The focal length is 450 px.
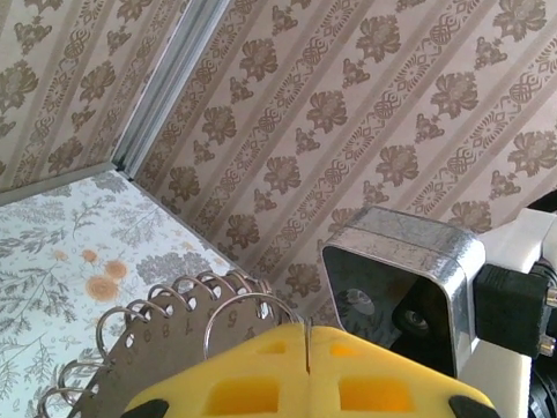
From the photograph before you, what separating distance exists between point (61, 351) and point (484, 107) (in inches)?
24.53

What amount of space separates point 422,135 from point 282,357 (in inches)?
25.57

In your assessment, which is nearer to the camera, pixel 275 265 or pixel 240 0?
pixel 240 0

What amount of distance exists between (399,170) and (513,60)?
22.5 centimetres

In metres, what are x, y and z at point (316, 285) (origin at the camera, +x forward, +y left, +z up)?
(0.813, -0.068, -0.137)

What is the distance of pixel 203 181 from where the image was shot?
82.8 cm

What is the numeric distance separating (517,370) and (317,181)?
628 millimetres

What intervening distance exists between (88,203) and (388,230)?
0.65 m

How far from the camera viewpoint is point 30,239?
0.58 metres

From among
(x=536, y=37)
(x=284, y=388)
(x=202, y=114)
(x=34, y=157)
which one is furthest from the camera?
(x=202, y=114)

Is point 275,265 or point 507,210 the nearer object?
point 507,210

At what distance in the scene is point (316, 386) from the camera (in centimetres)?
6.8

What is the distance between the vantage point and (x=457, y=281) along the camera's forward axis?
0.370 feet

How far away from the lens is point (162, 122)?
2.678ft

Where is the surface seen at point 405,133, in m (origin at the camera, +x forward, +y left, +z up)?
(0.681, -0.195, 0.117)

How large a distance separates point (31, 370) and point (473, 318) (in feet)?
1.55

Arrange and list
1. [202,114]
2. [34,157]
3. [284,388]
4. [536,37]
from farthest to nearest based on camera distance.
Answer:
[202,114] > [34,157] > [536,37] > [284,388]

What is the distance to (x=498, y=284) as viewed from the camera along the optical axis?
11.5cm

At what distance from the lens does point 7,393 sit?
43.8 centimetres

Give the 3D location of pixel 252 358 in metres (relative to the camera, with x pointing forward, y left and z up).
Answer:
(0.078, 0.004, -0.025)

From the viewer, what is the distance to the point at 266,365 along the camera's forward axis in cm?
7.5

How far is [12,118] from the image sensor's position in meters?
0.56

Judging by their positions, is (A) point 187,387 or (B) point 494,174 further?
(B) point 494,174
